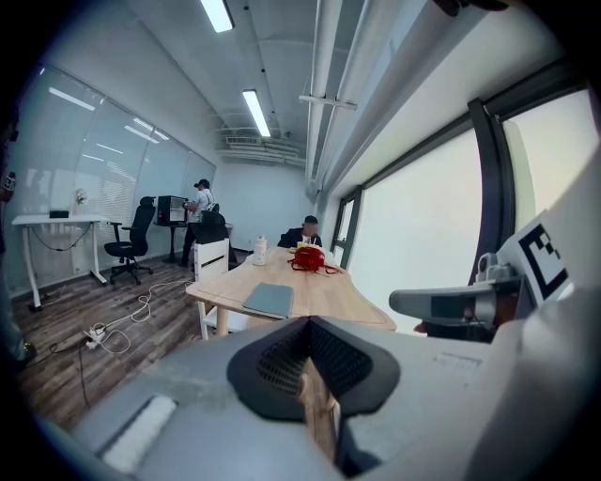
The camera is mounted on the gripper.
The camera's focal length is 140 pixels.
### Compute the norm of the vector from pixel (230,222) to pixel (284,232). (Unit: cm) Leave out the unit.
157

### Determine the distance from pixel (395,276) to the notebook @ (269,299). (Unit: cm) Leave out the unit.
96

### How much extra distance from the camera does pixel (388,158) have compared with pixel (238,275), in cm? Leave out the unit.
36

### how far is pixel (238,275) from pixel (401,158) in real life
(Unit: cm) Leave out the unit.
142

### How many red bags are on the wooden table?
Just one

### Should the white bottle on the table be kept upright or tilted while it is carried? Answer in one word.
Upright

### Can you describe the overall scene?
This is an office-like room with a wooden table in front of the gripper, large windows on the right and glassy panels along the left wall. One person sits at the far end of the table, and another stands near some dark equipment further back. There are also a desk, an office chair and loose white cables on the wood-look floor.

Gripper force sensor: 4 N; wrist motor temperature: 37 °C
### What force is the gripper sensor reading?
The gripper force sensor reads 4 N.

